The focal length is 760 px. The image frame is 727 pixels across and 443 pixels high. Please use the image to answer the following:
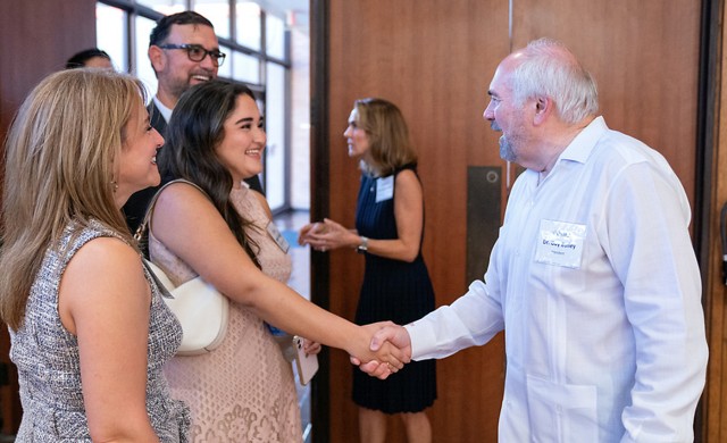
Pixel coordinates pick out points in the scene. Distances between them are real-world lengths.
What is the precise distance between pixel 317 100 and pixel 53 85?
2115mm

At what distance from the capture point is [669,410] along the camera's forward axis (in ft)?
4.89

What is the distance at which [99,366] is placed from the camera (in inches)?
51.1

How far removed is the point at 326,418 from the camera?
144 inches

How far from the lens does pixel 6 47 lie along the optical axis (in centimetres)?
303

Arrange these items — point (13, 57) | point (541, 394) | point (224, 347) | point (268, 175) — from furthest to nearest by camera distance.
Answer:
1. point (268, 175)
2. point (13, 57)
3. point (224, 347)
4. point (541, 394)

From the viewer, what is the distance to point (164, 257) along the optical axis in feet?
6.83

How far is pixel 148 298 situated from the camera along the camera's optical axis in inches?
55.0

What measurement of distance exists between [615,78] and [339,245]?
1.37 meters

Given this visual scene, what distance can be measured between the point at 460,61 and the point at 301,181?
12997 millimetres

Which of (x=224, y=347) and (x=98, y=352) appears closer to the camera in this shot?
(x=98, y=352)

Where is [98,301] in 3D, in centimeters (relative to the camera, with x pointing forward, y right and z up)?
(129, -45, -14)

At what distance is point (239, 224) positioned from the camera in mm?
2158

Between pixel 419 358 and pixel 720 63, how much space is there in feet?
5.95

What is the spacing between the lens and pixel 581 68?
1789mm

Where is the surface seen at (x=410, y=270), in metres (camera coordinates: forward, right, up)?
(3.21, 0.20, -0.21)

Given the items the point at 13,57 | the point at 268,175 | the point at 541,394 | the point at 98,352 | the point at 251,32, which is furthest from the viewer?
the point at 268,175

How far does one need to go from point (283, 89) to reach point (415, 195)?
501 inches

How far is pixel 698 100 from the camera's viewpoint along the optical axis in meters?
3.18

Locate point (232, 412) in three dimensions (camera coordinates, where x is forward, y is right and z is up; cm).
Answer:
(211, -36, -53)

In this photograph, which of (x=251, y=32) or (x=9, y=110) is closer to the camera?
(x=9, y=110)

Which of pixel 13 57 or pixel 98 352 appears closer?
pixel 98 352

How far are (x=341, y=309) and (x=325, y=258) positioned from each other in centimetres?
25
